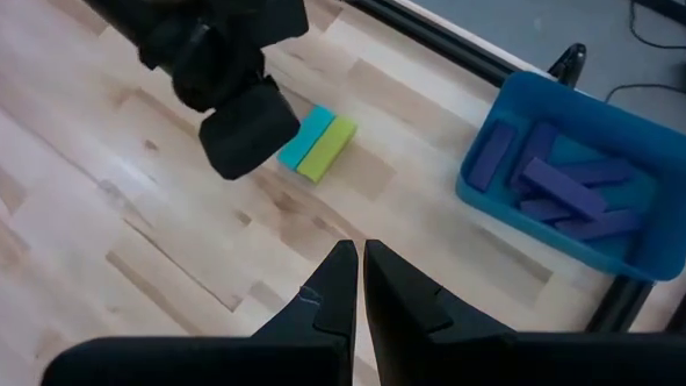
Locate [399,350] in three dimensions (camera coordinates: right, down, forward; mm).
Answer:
(11, 31, 74)

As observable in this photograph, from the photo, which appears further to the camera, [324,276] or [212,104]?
[212,104]

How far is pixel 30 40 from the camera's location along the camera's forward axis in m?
0.480

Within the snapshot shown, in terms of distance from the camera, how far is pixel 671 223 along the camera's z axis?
1.103ft

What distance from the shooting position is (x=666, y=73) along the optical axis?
1280mm

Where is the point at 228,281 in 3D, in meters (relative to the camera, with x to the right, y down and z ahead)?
(-0.120, 0.092, 0.389)

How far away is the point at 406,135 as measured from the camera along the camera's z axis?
0.412 meters

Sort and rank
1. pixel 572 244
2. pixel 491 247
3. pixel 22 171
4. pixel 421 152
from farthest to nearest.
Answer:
1. pixel 22 171
2. pixel 421 152
3. pixel 491 247
4. pixel 572 244

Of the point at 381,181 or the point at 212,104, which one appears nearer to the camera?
the point at 212,104

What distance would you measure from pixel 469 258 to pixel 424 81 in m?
0.198

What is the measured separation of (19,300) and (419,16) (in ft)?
1.786

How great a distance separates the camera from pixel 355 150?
412 millimetres

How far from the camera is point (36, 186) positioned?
1.409 ft

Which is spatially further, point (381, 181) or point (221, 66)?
point (381, 181)

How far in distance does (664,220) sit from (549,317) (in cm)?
13.4

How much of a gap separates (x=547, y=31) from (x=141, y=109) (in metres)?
1.404

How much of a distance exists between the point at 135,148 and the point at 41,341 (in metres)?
0.229

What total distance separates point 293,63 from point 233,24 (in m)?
0.189

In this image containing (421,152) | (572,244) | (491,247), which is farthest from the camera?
(421,152)

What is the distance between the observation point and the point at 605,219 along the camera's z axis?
36.2 centimetres

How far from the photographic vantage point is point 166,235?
0.405 m

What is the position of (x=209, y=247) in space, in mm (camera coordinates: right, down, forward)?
(-143, 58, 399)

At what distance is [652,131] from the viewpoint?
1.099 ft
